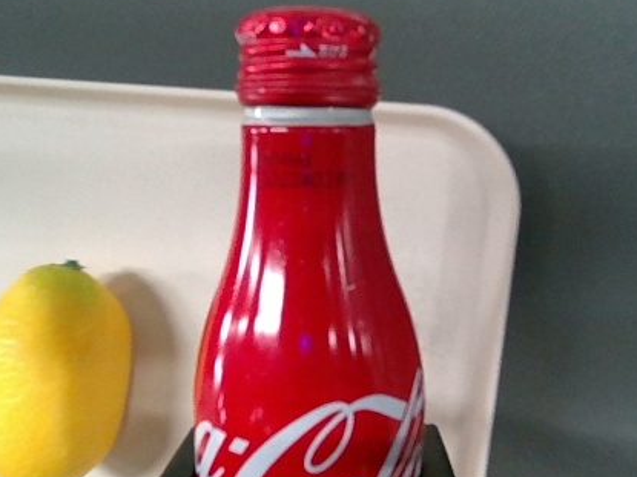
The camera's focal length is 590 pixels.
**Question:** Can you tell how far the coke bottle @ (310, 344) is from the camera?
**Answer:** About 4.2in.

**Question:** What's the camera's distance to the tray @ (461, 235)?
**Answer:** About 8.4in.

**Question:** what depth is the spot at (260, 82) at
**Answer:** About 4.3in.

**Question:** camera to the spot at (232, 267) longer than camera to the spot at (527, 143)? Yes or no?
**Answer:** No.

**Question:** Has the spot at (275, 152) got more than 3in of space between it and the camera? Yes or no?
**Answer:** Yes.

**Question:** What depth would a depth sensor at the camera report for the spot at (138, 333)?
**Answer:** About 9.5in.

